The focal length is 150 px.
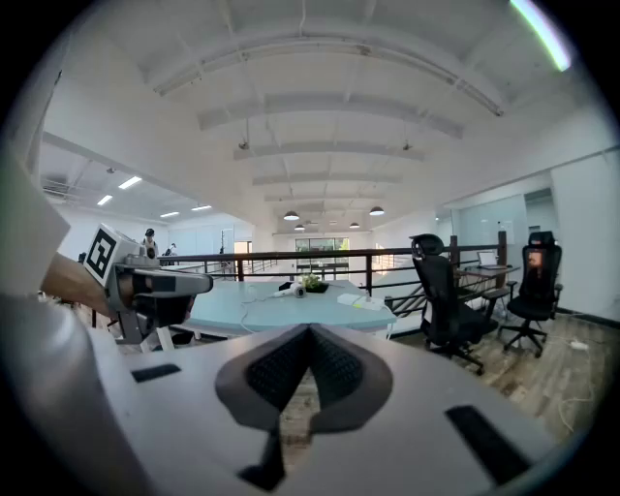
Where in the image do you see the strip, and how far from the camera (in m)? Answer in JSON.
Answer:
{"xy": [358, 302], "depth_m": 0.673}

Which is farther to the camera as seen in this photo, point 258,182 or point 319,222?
point 319,222

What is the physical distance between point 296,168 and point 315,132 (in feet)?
5.112

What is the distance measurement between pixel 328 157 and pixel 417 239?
12.828 feet

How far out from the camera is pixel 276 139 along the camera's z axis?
3090 millimetres

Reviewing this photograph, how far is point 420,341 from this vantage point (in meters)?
1.264

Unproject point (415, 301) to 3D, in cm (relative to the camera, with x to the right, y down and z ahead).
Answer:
(238.4, 122.3, 289.0)

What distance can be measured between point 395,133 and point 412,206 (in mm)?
2501

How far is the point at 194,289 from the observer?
0.154 metres

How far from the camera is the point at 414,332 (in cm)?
139.7

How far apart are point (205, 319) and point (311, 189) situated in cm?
563.9

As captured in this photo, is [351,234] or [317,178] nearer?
[317,178]

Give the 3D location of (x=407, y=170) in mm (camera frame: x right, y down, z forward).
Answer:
(3284, -2700, 4198)

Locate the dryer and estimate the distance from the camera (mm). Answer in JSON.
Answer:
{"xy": [295, 291], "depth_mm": 823}

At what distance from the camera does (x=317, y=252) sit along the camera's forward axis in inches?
59.44

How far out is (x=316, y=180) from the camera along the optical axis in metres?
4.792

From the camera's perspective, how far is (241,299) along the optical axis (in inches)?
31.14

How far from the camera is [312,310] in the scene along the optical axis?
65.9 centimetres

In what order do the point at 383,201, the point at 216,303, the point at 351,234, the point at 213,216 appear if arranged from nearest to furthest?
the point at 216,303 → the point at 213,216 → the point at 383,201 → the point at 351,234
